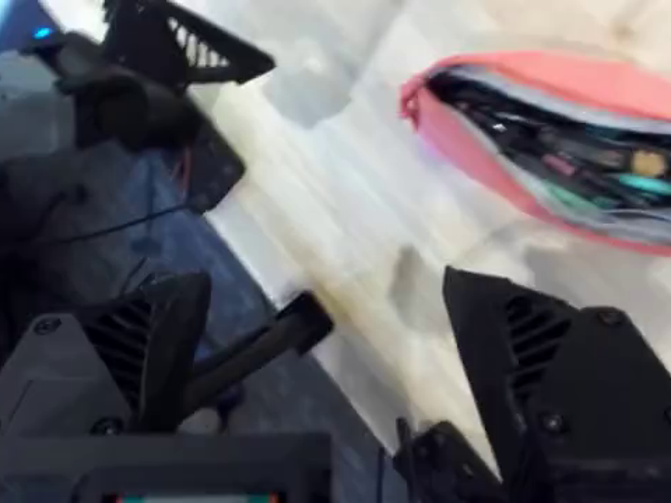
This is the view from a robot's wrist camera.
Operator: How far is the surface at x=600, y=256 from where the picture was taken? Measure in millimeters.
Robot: 396 millimeters
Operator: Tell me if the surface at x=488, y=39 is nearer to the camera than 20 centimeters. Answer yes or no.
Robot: no
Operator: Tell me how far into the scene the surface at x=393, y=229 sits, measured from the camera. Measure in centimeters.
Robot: 45.5 centimeters
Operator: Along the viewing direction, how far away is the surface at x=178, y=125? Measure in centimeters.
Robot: 49.2 centimeters
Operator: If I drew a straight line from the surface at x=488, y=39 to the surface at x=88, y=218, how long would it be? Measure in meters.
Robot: 1.548 meters
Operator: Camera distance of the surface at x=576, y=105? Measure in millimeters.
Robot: 320 millimeters
